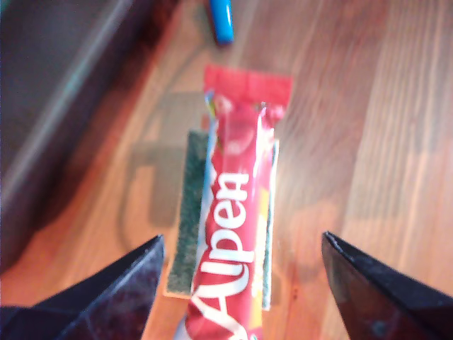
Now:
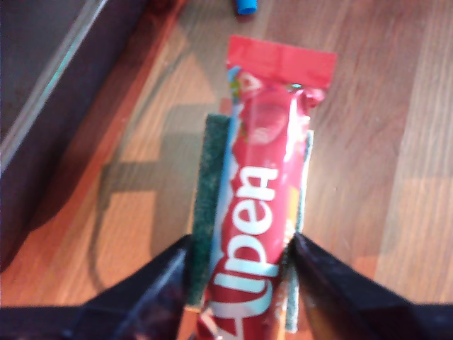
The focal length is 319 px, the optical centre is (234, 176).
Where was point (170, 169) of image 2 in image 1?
[159, 176]
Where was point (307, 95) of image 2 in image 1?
[271, 113]
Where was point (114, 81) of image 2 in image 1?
[110, 100]
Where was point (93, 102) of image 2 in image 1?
[92, 119]
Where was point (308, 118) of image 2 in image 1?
[273, 131]
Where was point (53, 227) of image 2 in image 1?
[57, 227]
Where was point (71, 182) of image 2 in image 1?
[72, 188]
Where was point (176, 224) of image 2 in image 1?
[165, 222]
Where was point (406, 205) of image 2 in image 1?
[362, 204]
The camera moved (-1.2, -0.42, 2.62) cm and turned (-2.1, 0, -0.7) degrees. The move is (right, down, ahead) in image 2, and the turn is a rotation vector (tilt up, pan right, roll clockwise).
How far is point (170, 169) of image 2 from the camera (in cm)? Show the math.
In image 1: (159, 176)
Lens distortion: small
Without the rotation = (159, 176) rotated by (2.1, 0, 0.7) degrees = (159, 163)
Shift in x = 159 - 170 = -11 px
Pixels from centre = 159 - 234 = -75 px
Depth = (focal length * move right - pixels from centre * move ahead) / shift = (319 * (-1.2) - (-75) * 2.62) / (-11) = (-382.8 - (-196.5)) / (-11) = -186.3 / (-11) = 16.9 cm
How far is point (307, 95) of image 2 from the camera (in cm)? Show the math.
In image 1: (271, 113)
Lens distortion: small
Without the rotation = (271, 113) rotated by (2.1, 0, 0.7) degrees = (272, 101)
Shift in x = 272 - 307 = -35 px
Pixels from centre = 272 - 234 = 38 px
Depth = (focal length * move right - pixels from centre * move ahead) / shift = (319 * (-1.2) - 38 * 2.62) / (-35) = (-382.8 - 99.56) / (-35) = -482.36 / (-35) = 13.8 cm
